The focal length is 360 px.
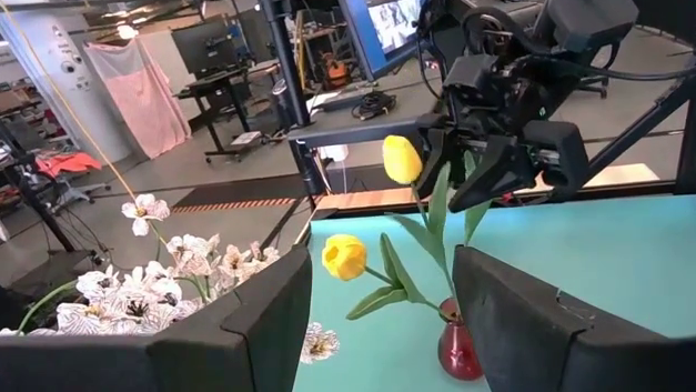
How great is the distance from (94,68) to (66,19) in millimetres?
601

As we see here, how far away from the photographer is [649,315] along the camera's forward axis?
18.21 inches

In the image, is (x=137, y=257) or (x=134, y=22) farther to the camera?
(x=134, y=22)

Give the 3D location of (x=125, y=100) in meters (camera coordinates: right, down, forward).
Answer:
(-3.009, -1.293, 4.868)

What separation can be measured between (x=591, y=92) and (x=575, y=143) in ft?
12.886

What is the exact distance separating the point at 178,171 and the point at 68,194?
1.205 metres

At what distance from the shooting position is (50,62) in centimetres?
444.9

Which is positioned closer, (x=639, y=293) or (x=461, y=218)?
(x=639, y=293)

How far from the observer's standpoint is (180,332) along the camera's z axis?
59mm

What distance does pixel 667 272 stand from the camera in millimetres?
510

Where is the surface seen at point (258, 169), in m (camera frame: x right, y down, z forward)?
(-0.946, -0.279, 3.797)

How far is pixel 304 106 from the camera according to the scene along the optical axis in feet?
3.805

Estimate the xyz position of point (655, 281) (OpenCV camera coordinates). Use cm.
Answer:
(43.9, 12.2, 50.3)

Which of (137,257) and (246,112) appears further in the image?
(246,112)

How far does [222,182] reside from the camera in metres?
3.747

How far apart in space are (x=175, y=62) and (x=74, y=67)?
1.197m

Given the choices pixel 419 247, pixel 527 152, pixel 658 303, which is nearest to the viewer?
pixel 527 152

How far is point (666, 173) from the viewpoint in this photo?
677 mm

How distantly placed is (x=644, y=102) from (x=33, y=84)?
21.251ft

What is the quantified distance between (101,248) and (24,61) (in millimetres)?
3011

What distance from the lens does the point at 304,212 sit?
275.2cm

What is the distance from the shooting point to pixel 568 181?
11.51 inches

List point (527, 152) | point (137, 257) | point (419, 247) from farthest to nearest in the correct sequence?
1. point (137, 257)
2. point (419, 247)
3. point (527, 152)
